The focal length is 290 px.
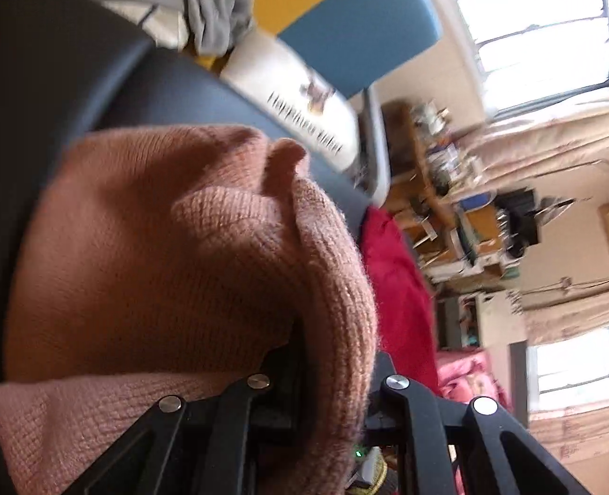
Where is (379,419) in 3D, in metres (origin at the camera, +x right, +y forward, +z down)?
(0.019, 0.066, 0.046)

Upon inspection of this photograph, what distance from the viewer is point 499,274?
2.317m

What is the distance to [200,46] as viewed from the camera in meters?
0.531

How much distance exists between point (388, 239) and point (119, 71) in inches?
23.61

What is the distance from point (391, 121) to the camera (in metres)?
1.354

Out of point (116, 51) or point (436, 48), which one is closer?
point (116, 51)

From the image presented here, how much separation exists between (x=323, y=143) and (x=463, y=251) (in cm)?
138.5

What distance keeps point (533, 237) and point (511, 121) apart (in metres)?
1.414

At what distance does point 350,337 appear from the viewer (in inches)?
2.93

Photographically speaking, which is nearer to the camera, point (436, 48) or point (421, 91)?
point (436, 48)

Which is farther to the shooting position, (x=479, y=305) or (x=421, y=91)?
(x=479, y=305)

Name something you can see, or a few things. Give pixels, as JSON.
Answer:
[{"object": "pink knitted sweater", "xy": [169, 249]}]

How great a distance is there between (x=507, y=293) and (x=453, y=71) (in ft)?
7.324

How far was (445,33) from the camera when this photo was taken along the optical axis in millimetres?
911

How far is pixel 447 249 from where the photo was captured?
66.04 inches

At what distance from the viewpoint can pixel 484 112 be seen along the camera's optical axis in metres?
1.295

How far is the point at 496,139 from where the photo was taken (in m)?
1.297

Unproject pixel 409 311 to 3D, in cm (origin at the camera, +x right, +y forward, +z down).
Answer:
(20.2, 52.7, 12.6)
